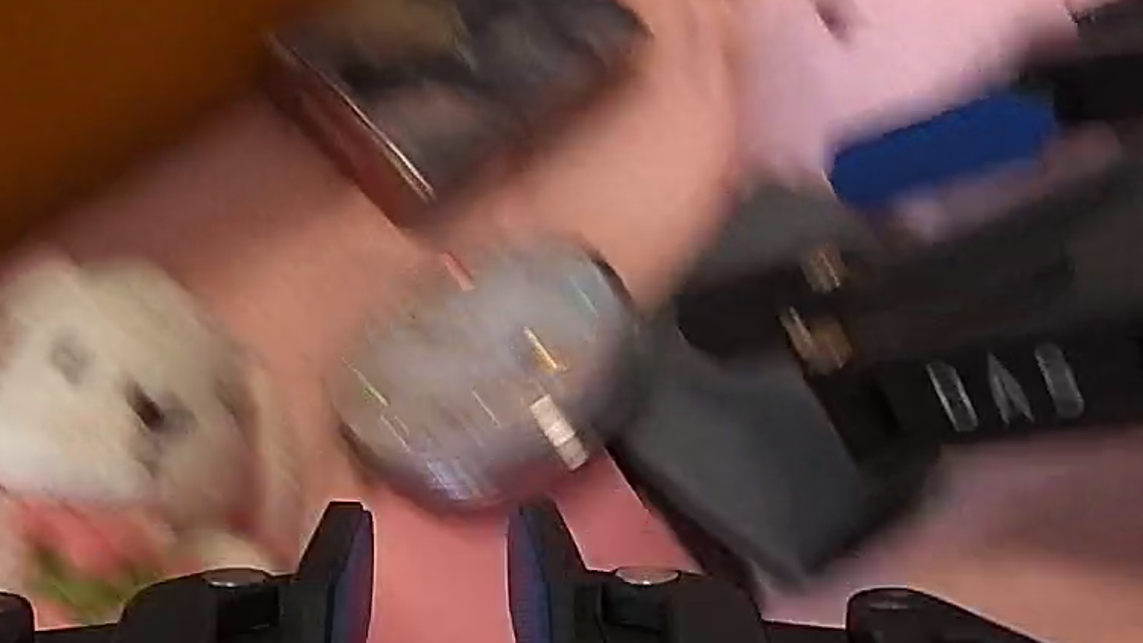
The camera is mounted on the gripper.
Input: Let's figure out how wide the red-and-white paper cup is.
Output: I don't see the red-and-white paper cup anywhere in the frame.
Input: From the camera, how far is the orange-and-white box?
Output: There isn't an orange-and-white box in this view.
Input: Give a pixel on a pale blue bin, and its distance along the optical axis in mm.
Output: The camera can't see the pale blue bin from here.
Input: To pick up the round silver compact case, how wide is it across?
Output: Around 68mm across.
